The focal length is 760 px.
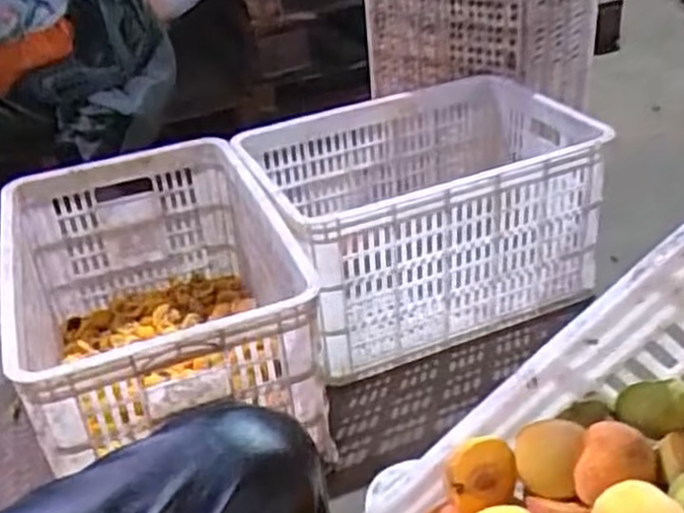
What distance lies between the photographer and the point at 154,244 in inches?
49.71

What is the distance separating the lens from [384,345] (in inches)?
45.62

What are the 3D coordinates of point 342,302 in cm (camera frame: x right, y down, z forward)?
(0.1, 6.5, 106.5)

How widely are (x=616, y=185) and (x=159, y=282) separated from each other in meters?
1.104

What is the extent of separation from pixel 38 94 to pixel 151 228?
0.592 metres

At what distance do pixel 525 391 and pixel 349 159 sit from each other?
87.3 centimetres

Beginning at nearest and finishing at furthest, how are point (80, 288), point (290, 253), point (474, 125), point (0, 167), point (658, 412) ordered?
1. point (658, 412)
2. point (290, 253)
3. point (80, 288)
4. point (474, 125)
5. point (0, 167)

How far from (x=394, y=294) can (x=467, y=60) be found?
0.496 m

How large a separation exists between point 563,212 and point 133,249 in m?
0.686

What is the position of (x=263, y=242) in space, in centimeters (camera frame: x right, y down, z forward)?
(-11.3, -2.0, 108.1)

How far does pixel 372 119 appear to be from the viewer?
1298mm

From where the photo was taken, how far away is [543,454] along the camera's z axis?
479 mm

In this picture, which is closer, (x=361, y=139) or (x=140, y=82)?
(x=361, y=139)

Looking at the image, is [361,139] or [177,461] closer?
[177,461]

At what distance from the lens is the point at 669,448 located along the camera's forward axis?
17.90 inches

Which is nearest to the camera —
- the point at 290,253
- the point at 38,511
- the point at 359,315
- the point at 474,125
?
the point at 38,511

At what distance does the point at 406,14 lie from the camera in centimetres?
137.5

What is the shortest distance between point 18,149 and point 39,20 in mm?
377

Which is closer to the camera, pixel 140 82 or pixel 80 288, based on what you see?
pixel 80 288

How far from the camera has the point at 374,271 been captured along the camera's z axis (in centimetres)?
104.8

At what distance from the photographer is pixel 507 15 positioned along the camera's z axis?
126.0cm

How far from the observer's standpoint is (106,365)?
2.538ft

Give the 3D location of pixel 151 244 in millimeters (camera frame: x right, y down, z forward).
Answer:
(-319, -21, 1262)
